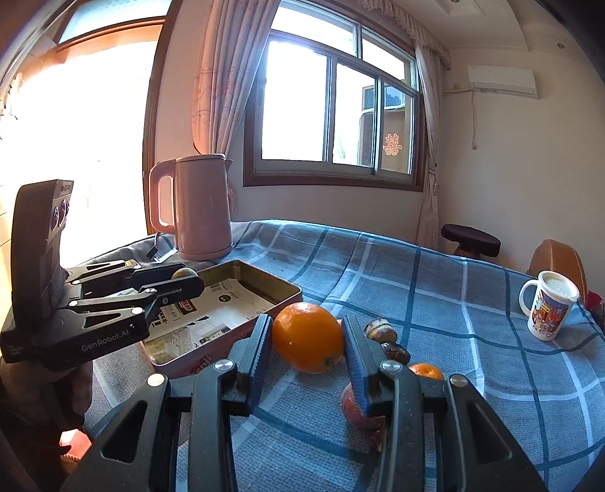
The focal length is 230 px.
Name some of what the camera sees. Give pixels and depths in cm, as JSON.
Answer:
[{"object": "orange", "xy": [307, 337], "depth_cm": 10.2}]

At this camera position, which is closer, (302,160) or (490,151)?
(302,160)

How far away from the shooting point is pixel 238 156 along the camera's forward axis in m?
1.12

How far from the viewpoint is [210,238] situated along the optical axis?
0.48 m

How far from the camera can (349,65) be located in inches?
51.18

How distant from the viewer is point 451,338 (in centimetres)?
26.5

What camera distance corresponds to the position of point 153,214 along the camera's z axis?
43.5 centimetres

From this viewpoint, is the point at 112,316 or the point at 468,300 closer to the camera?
the point at 112,316

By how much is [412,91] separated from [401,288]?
235.0 cm

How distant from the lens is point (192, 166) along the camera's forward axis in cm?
41.1

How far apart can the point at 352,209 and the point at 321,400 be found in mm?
1639

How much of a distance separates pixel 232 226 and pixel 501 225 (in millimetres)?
2439

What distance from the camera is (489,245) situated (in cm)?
147.5

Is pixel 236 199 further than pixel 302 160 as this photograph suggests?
No

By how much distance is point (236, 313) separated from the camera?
310 mm

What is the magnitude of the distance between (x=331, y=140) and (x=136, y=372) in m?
1.65

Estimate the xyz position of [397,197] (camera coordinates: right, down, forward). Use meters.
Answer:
(0.846, -0.578, 1.962)

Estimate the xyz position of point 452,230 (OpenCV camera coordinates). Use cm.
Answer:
(130.4, -26.9, 174.7)
